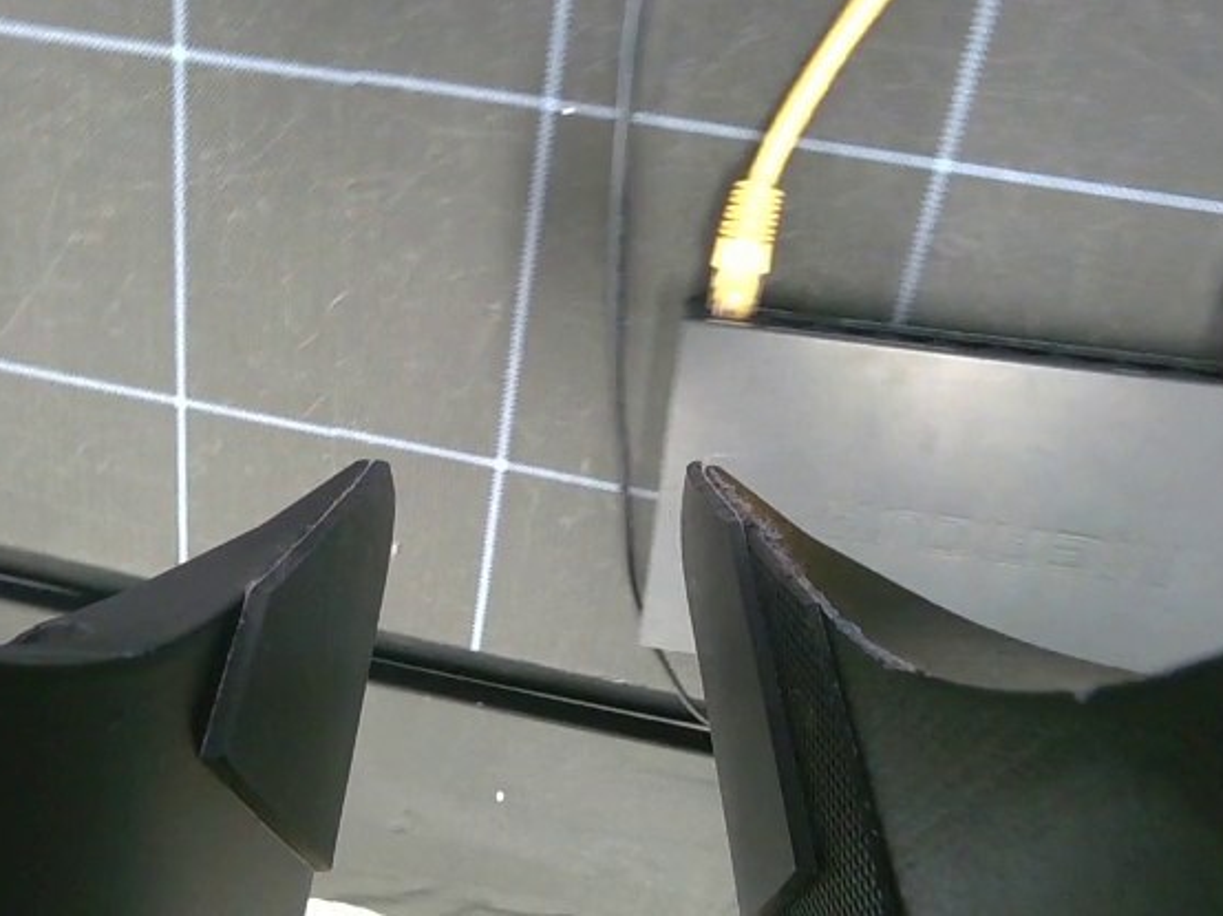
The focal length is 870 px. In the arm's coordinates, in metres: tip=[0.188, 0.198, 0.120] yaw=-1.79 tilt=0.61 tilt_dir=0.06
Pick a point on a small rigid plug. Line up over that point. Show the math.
Small rigid plug: pixel (742, 272)
Where the gripper would land: (612, 344)
Error right in the image ≈ 0.035 m
Error up in the image ≈ 0.025 m
Image right, in the arm's axes = (cos(yaw), sin(yaw)) = (cos(-1.79), sin(-1.79)) = (-0.217, -0.976)
Image up, in the arm's axes = (-sin(yaw), cos(yaw)) = (0.976, -0.217)
Move = error right * image right + error up * image up = 0.035 * (-0.217, -0.976) + 0.025 * (0.976, -0.217) = (0.017, -0.040) m
Target = tip + move = (0.188, 0.198) + (0.017, -0.040) = (0.205, 0.158) m
Distance to move = sqrt(0.017^2 + (-0.040)^2) = 0.043 m
Lined up before the move (within 0.02 m)? 0.043 >= 0.02, so no
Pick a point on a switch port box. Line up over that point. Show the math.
Switch port box: pixel (945, 475)
Where the gripper would land: (612, 344)
Error right in the image ≈ 0.090 m
Error up in the image ≈ -0.025 m
Image right, in the arm's axes = (cos(yaw), sin(yaw)) = (cos(-1.79), sin(-1.79)) = (-0.217, -0.976)
Image up, in the arm's axes = (-sin(yaw), cos(yaw)) = (0.976, -0.217)
Move = error right * image right + error up * image up = 0.090 * (-0.217, -0.976) + (-0.025) * (0.976, -0.217) = (-0.044, -0.082) m
Target = tip + move = (0.188, 0.198) + (-0.044, -0.082) = (0.144, 0.116) m
Distance to move = sqrt((-0.044)^2 + (-0.082)^2) = 0.093 m
Lined up before the move (within 0.02 m)? 0.093 >= 0.02, so no
